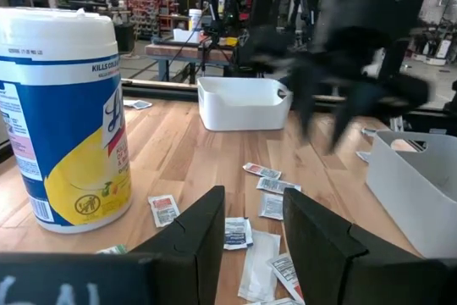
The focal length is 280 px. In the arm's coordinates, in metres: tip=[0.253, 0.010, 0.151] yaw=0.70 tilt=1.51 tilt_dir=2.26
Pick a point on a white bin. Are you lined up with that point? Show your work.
White bin: at (440, 198)
Where the gripper would land if lowered vertically: below the image
Error right in the image ≈ 0.200 m
Error up in the image ≈ 0.138 m
Image right, in the arm's axes = (cos(yaw), sin(yaw)) = (cos(0.70), sin(0.70)) = (0.765, 0.644)
Image up, in the arm's axes = (-sin(yaw), cos(yaw)) = (-0.644, 0.765)
Move = error right × image right + error up × image up = 0.200 × (0.765, 0.644) + 0.138 × (-0.644, 0.765) = (0.064, 0.234) m
Goal = tip + move = (0.253, 0.010) + (0.064, 0.234) = (0.317, 0.244) m
Length of the move = √(0.064² + 0.234²) = 0.243 m
Lined up (within 0.02 m)? 0.243 ≥ 0.02, so no
